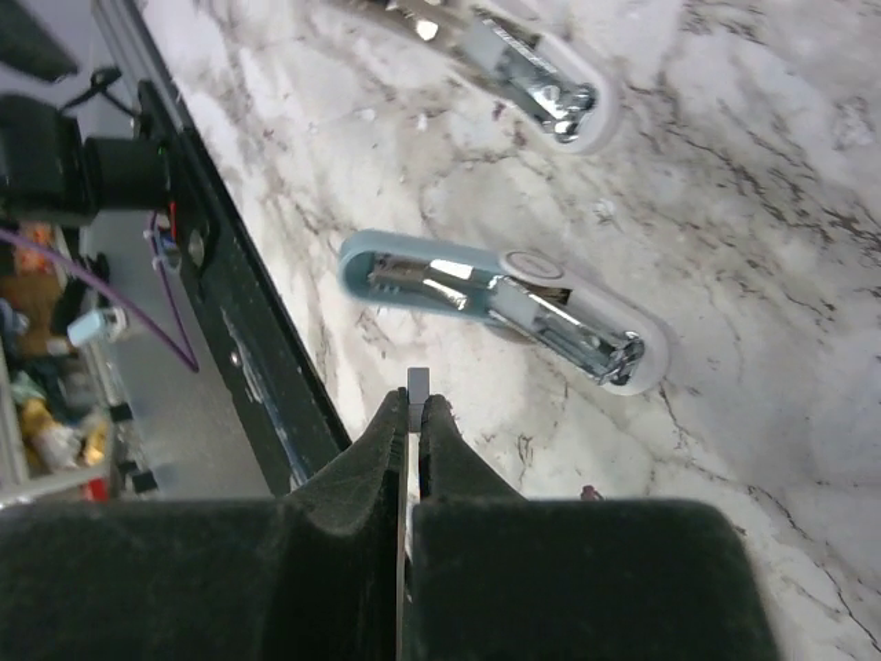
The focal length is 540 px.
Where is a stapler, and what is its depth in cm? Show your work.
Pixel: (497, 300)
Opposite edges: (347, 241), (668, 357)
Apparent size = √((668 − 347)² + (357 − 241)²) = 341 px
Physical size ≈ 11.1 cm
Distance from the camera = focal length × physical size ÷ apparent size = 540 × 11.1 ÷ 341 = 17.6 cm
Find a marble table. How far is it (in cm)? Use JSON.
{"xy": [772, 413], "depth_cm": 15.3}
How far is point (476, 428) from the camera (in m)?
0.247
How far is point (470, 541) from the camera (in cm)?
3.1
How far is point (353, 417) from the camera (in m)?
0.326
